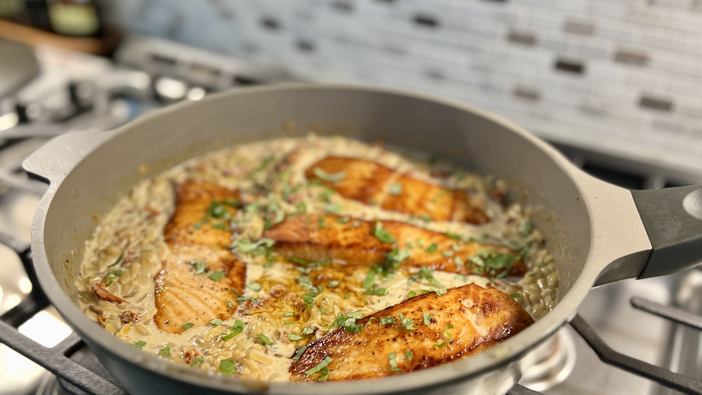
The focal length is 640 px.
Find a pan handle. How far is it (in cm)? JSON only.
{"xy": [63, 155], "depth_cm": 29.8}
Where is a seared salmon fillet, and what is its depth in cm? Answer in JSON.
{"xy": [375, 250], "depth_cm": 33.0}
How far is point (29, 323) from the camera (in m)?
0.326
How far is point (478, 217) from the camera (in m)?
0.365
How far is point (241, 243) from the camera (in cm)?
33.7
